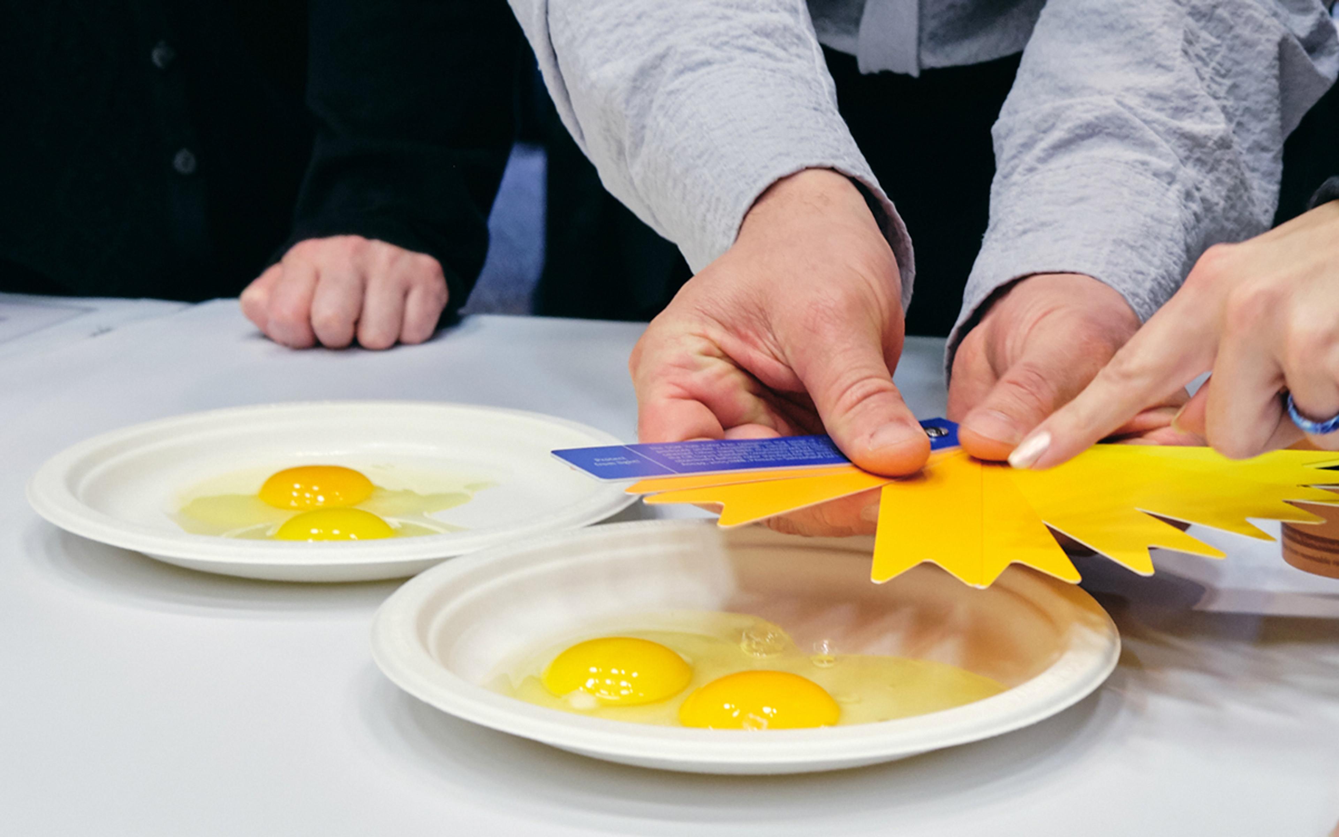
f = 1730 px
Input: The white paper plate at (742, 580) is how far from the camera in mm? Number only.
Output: 547
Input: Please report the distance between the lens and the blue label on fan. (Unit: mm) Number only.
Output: 540
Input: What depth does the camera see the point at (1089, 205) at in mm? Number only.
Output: 685
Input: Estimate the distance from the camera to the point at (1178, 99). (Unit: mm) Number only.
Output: 709
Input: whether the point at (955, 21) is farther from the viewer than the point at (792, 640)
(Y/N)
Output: Y.
